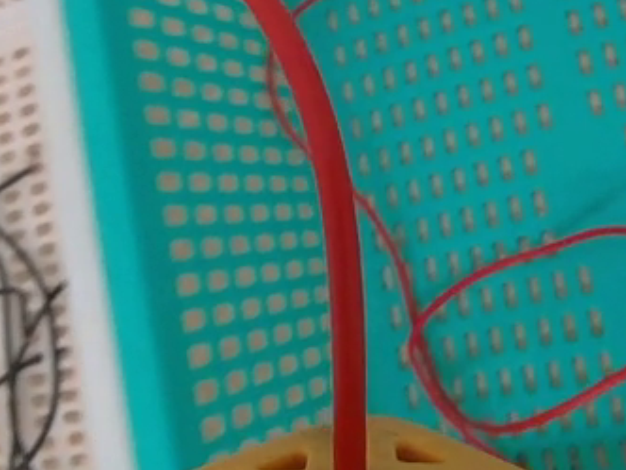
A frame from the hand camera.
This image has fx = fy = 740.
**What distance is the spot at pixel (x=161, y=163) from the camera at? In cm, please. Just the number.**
22.5

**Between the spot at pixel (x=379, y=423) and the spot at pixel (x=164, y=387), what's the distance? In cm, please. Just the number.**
12.9

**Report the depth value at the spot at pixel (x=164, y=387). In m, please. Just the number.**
0.209

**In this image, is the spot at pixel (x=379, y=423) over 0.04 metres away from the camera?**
yes

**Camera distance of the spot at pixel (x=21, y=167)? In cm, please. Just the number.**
35.2

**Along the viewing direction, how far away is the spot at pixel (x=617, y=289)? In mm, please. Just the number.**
256

